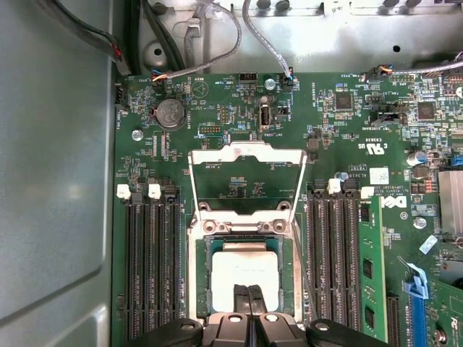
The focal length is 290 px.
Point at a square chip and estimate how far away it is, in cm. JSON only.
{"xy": [343, 99], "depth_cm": 20.2}
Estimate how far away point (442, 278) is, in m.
0.171
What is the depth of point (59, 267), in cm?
14.2
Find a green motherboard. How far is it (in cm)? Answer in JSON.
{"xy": [378, 251], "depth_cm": 16.5}
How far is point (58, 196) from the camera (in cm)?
14.2
